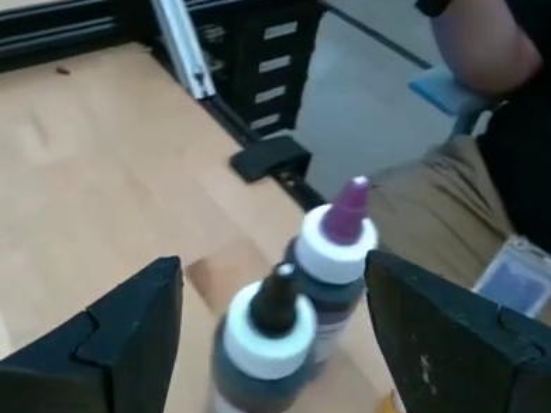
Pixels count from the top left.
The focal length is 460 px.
For the fingertips to be even with the bottle at (261, 362), the arm must advance 0.009 meters.
To point right at the bottle at (261, 362), I need to shift 0.001 meters left and 0.037 meters down.
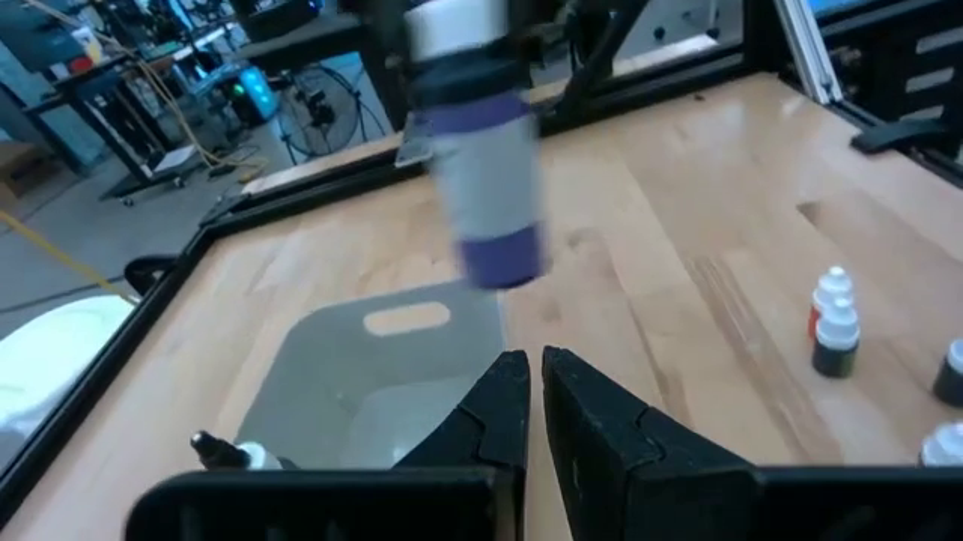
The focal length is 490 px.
For the fingertips to be even with the white-capped bottle at (834, 287), the arm must advance 0.133 meters.
